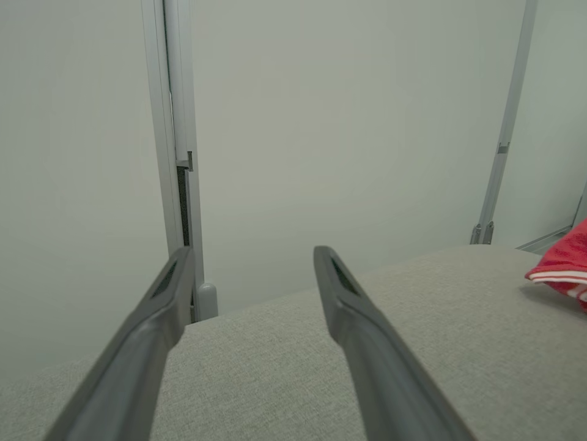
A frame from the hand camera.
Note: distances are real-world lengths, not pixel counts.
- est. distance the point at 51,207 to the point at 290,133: 44.7 cm
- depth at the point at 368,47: 66.7 cm
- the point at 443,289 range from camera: 38.6 cm
